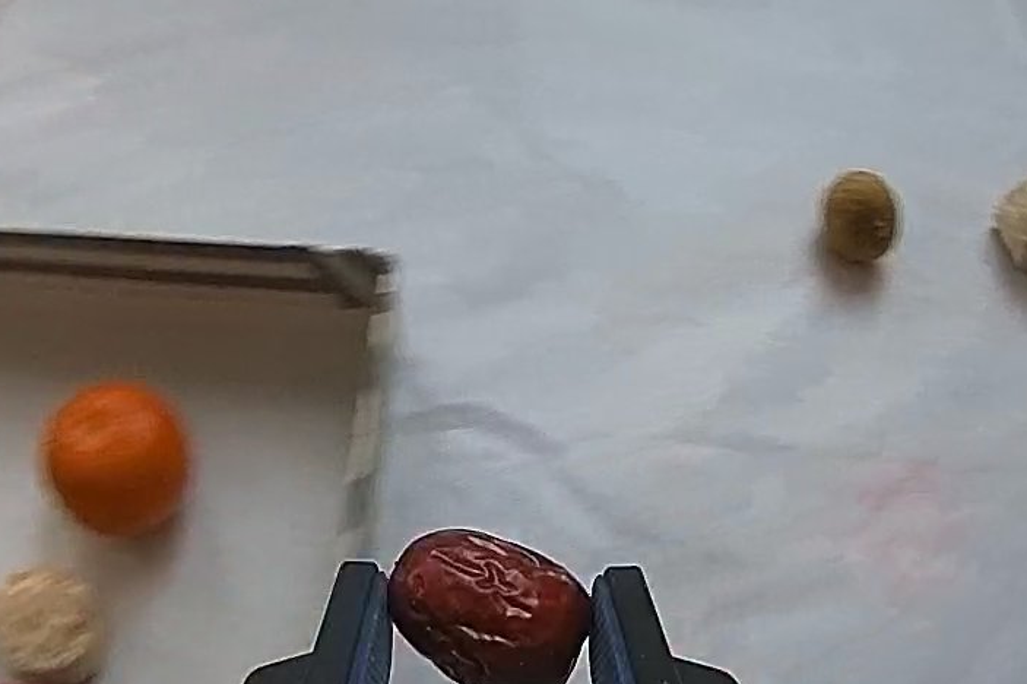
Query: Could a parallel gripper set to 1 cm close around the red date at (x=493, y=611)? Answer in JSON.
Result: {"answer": false}
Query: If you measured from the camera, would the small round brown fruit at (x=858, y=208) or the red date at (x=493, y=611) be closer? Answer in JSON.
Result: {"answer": "red date"}
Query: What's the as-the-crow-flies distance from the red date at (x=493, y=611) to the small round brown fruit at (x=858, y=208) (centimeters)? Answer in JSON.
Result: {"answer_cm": 17.0}
